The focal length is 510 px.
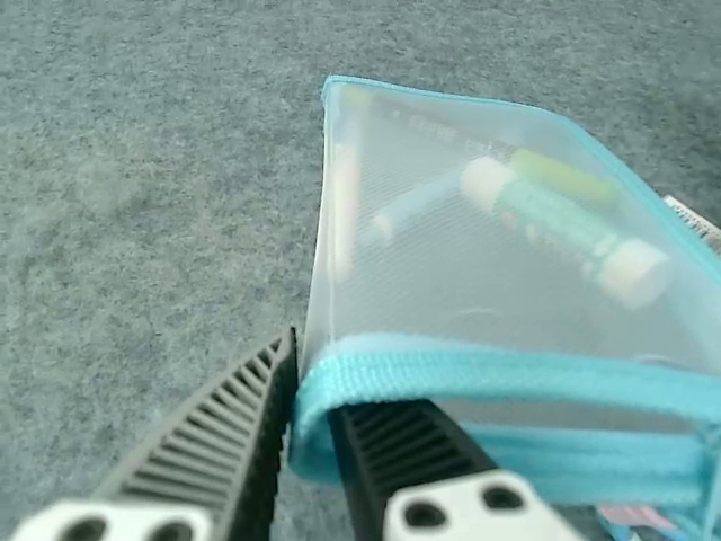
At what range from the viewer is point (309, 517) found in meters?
0.167

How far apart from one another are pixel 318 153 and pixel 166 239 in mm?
81

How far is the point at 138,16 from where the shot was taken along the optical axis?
0.303 meters

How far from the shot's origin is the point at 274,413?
10.4 centimetres

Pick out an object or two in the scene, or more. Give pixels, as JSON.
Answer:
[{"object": "pouch", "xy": [484, 306]}]

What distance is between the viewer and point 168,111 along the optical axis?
26.3 centimetres

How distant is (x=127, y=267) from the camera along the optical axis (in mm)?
216

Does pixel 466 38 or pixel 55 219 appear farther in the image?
pixel 466 38

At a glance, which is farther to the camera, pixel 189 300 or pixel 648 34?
pixel 648 34

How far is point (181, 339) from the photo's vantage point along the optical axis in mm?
199

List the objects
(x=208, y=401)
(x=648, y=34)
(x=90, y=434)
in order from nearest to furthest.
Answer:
1. (x=208, y=401)
2. (x=90, y=434)
3. (x=648, y=34)

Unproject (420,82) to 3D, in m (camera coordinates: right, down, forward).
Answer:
(0.033, -0.103, 0.273)

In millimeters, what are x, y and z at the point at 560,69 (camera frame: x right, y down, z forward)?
(108, -111, 275)

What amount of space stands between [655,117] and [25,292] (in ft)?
0.989

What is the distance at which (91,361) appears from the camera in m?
0.196

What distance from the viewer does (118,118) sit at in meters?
0.261

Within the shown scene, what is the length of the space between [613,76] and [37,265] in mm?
295

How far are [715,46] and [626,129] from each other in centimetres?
8.8
